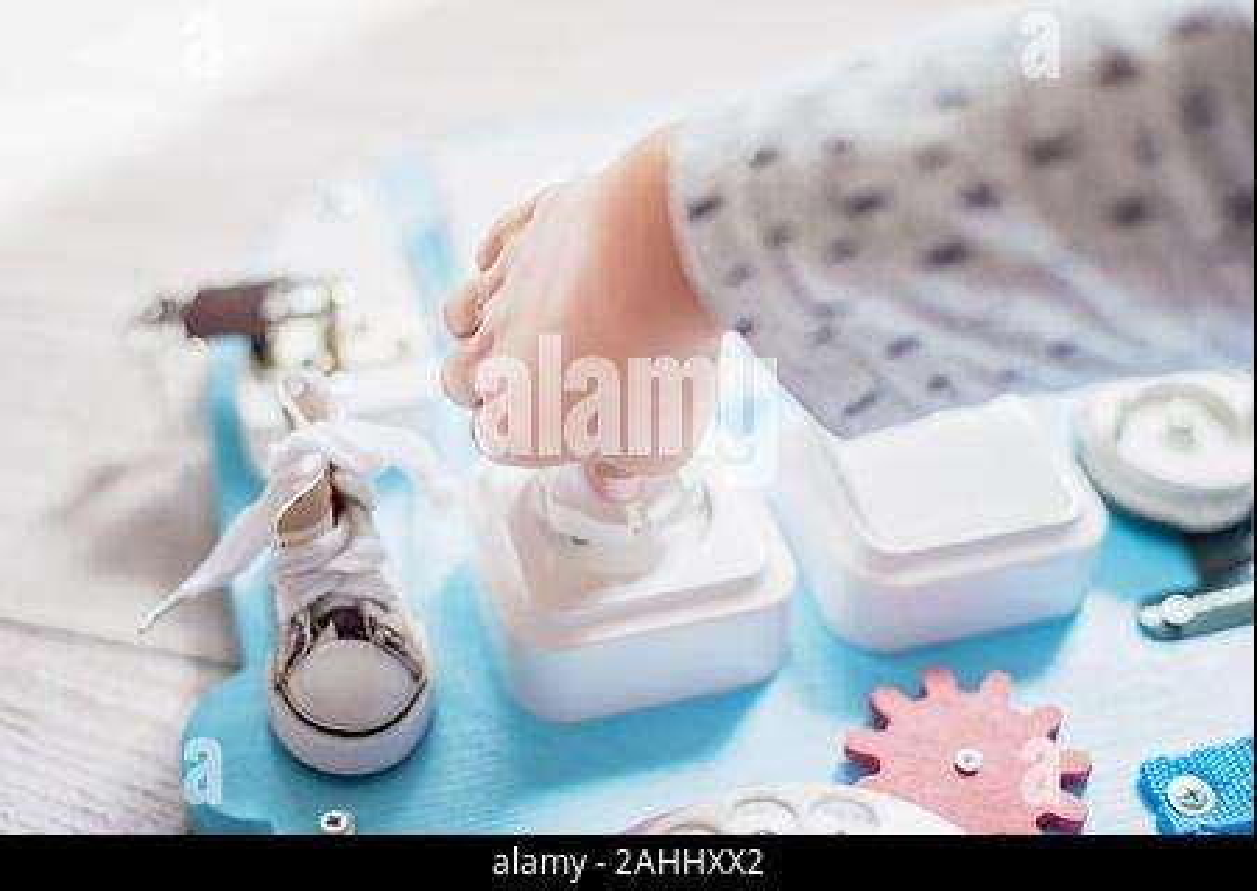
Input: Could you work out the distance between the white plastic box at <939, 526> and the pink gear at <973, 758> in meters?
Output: Roughly 0.053 m
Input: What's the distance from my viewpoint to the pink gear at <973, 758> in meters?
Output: Roughly 0.612 m
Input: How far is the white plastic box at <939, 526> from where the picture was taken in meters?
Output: Roughly 0.629 m
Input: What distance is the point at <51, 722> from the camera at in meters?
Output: Roughly 0.618 m
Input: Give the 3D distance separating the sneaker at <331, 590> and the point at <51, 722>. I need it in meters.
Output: Roughly 0.069 m
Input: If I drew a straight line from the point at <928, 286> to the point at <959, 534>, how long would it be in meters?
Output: Roughly 0.149 m
